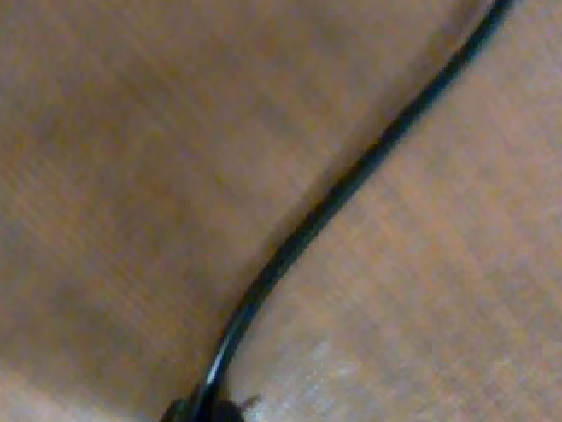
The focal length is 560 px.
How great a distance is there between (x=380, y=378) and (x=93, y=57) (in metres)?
0.079

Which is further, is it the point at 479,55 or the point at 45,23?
the point at 479,55

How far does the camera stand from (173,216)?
3.75 inches

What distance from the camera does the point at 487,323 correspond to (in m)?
0.114

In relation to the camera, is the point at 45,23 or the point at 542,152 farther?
the point at 542,152

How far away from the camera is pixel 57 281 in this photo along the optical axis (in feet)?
0.297

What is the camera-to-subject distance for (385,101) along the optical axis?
0.341 feet

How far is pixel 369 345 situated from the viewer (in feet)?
0.354

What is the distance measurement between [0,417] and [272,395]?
0.160 feet

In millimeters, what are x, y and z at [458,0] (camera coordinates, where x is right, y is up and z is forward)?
(32, 38, 106)

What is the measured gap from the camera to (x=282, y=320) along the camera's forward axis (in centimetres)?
10.2

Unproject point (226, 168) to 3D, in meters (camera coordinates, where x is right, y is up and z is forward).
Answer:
(-0.010, 0.007, 0.097)

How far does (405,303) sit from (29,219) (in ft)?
0.231

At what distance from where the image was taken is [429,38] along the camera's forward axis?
0.105 meters

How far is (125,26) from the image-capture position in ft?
0.296

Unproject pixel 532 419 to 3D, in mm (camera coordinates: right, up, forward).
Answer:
(52, -43, 120)

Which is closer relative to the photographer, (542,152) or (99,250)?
(99,250)

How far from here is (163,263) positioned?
0.095 meters

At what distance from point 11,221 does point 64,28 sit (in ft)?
0.108

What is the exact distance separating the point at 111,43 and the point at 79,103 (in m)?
0.011
